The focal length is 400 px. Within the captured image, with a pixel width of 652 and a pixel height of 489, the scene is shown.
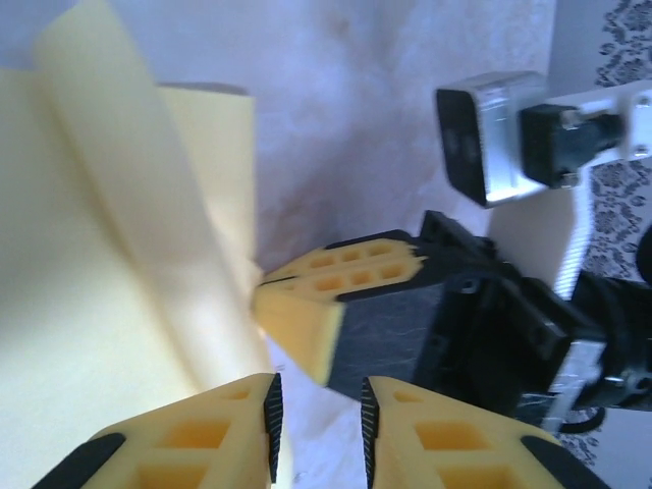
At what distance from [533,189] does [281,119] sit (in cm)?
9.5

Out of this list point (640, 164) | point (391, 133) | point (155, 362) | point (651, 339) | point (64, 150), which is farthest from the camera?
point (640, 164)

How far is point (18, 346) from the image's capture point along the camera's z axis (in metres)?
0.102

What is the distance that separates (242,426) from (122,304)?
73 millimetres

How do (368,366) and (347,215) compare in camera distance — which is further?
(347,215)

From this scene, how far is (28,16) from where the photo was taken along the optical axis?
0.093 metres

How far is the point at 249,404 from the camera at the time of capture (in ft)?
0.243

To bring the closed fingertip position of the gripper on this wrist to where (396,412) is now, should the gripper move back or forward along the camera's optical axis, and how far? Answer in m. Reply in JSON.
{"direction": "back", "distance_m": 0.022}

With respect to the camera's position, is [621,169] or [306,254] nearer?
[306,254]

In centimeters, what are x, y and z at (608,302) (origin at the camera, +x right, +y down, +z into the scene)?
(11.6, 2.2, 15.8)

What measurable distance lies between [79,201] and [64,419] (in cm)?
6.2

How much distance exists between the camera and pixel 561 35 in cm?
49.8

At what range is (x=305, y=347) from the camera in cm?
14.2

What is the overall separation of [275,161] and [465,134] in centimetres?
7.1

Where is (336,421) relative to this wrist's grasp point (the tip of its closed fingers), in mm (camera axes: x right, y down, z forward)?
(9, 63, 130)

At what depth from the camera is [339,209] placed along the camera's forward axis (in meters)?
0.195

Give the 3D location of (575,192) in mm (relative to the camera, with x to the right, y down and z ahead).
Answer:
(83, -18, 129)

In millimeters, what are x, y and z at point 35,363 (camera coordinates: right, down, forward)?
(-75, 31, 105)

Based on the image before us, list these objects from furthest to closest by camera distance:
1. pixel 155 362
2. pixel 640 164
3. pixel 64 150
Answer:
pixel 640 164
pixel 155 362
pixel 64 150

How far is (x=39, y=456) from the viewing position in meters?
0.110

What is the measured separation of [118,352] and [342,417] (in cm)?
14.5

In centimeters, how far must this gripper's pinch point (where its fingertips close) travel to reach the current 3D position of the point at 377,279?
5.8

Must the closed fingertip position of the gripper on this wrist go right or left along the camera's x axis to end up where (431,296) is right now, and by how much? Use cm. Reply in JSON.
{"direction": "right", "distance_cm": 3.6}

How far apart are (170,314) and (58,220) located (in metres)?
0.046

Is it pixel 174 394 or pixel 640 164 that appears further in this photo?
pixel 640 164

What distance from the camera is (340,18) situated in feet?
0.574

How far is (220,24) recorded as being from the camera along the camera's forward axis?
0.430 ft
